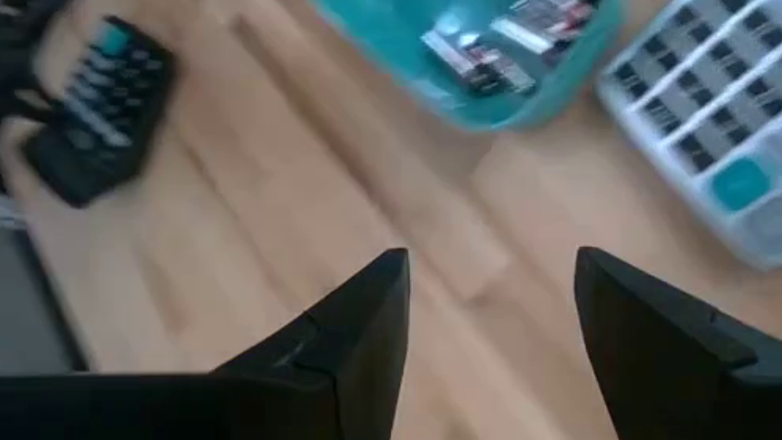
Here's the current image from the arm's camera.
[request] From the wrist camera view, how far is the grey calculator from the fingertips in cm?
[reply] around 16.0 cm
